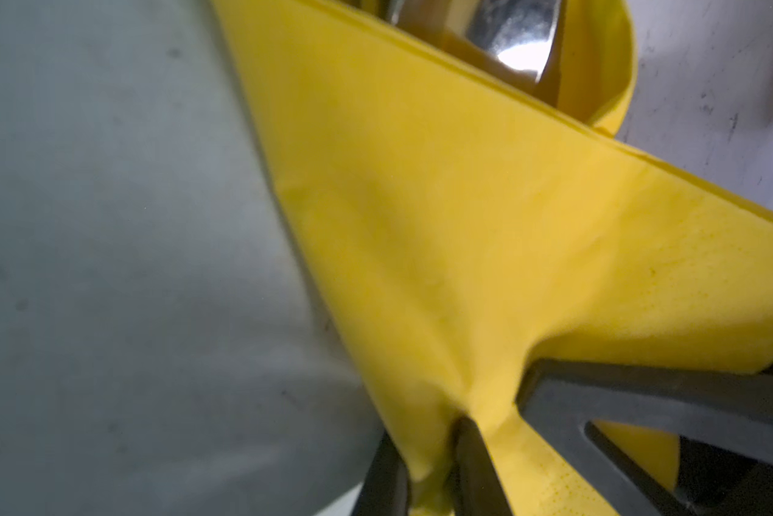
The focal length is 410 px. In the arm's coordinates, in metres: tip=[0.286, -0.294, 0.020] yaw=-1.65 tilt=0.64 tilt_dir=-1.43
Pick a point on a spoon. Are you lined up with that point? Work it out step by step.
Spoon: pixel (487, 12)
Going straight down, the gripper lands at: (413, 426)
Gap right in the picture ≈ 0.002 m
Gap up in the picture ≈ 0.084 m
Picture right, in the arm's axes = (cos(yaw), sin(yaw)) = (cos(-1.65), sin(-1.65)) = (-0.079, -0.997)
Picture up, in the arm's axes = (-sin(yaw), cos(yaw)) = (0.997, -0.079)
Move = gap right × picture right + gap up × picture up = 0.002 × (-0.079, -0.997) + 0.084 × (0.997, -0.079) = (0.084, -0.009) m
Target = tip + move = (0.286, -0.294) + (0.084, -0.009) = (0.370, -0.303) m
Distance to move = √(0.084² + (-0.009)²) = 0.084 m
Lined up (within 0.02 m)? 0.084 ≥ 0.02, so no
